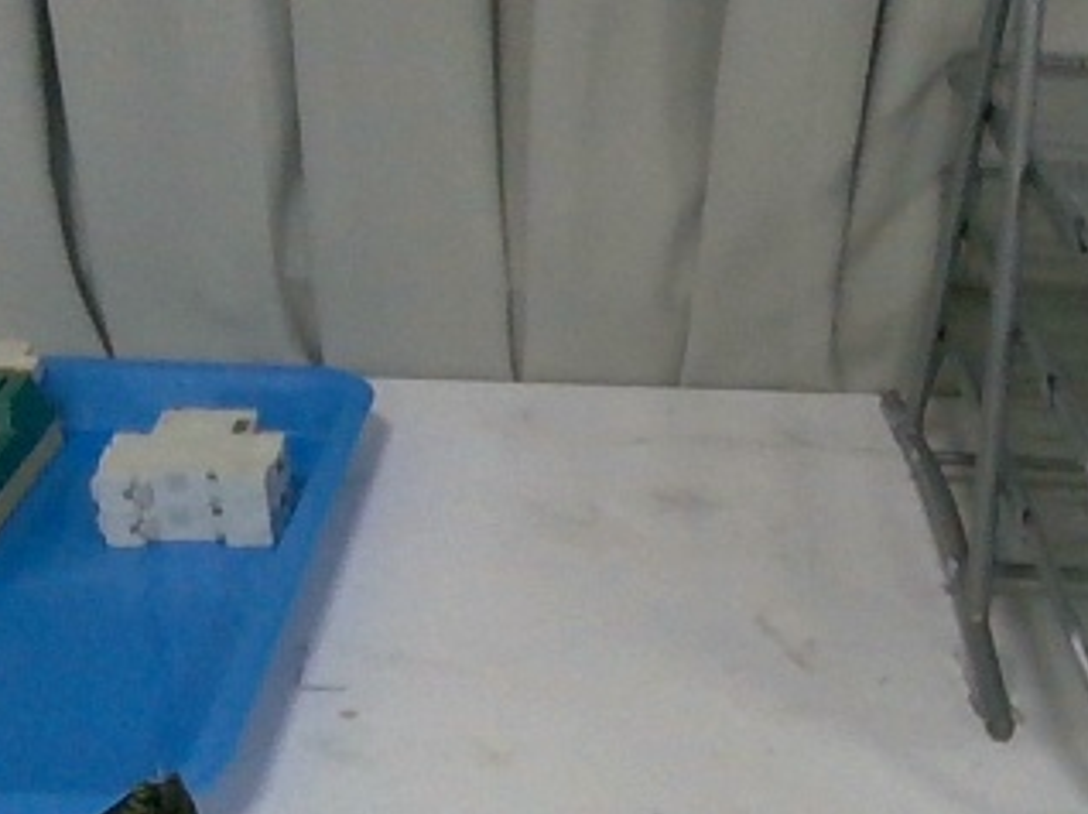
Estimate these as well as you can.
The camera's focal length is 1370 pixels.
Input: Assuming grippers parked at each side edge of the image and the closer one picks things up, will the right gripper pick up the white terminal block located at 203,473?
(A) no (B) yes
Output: (A) no
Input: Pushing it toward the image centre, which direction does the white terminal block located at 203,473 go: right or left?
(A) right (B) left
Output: (A) right
